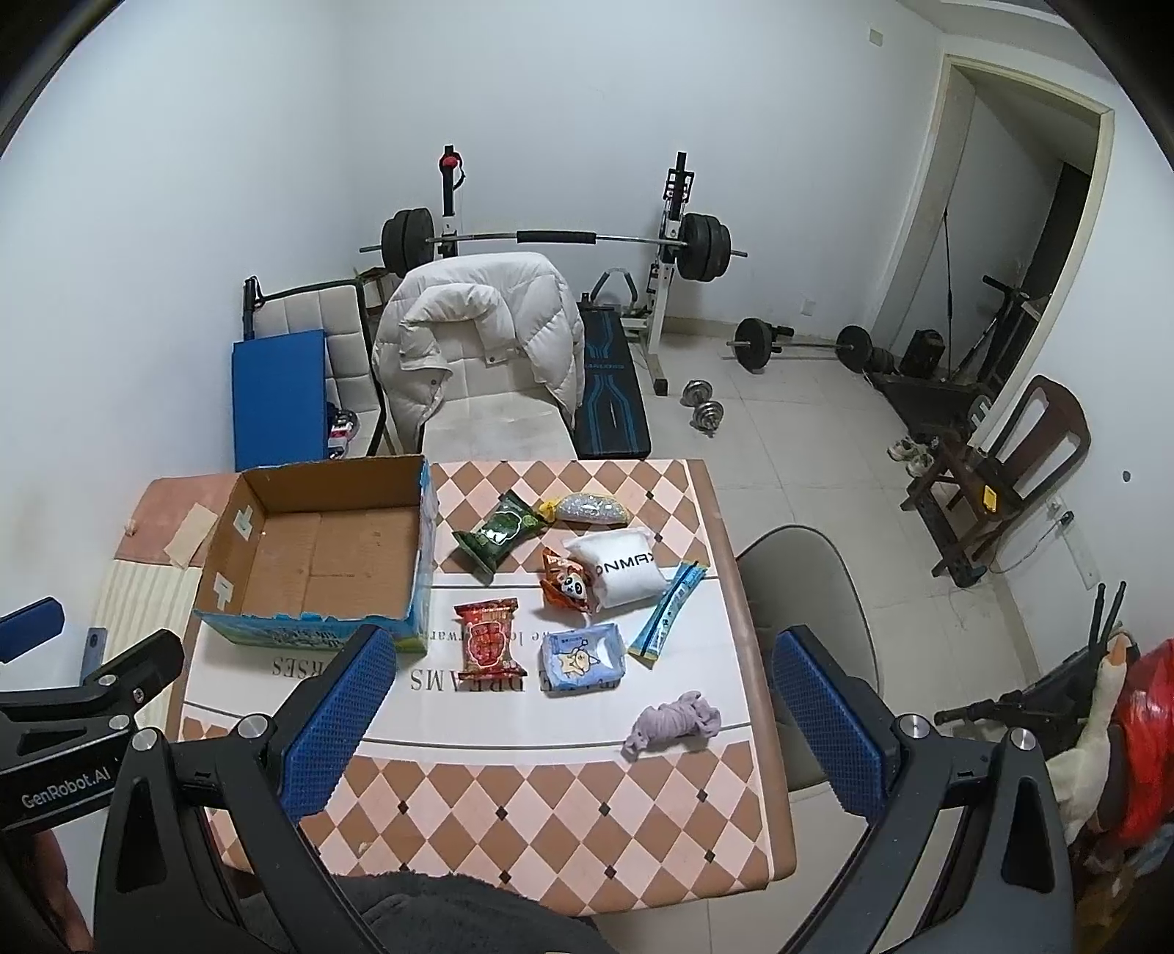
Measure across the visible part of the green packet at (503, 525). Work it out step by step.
Physical size: about 11.3 cm
Edge pixels: (470, 557), (526, 504)
Size in pixels = sqrt((526 - 470)^2 + (557 - 504)^2) = 77 px
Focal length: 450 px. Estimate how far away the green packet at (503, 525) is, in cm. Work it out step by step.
Distance from the camera = focal length * physical size / size in pixels = 450 * 11.3 / 77 = 66.0 cm
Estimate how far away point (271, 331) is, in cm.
105.2
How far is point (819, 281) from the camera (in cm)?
213.7
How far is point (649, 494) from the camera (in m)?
0.751
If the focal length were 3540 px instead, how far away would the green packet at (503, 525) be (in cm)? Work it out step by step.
Distance from the camera = focal length * physical size / size in pixels = 3540 * 11.3 / 77 = 519.5 cm
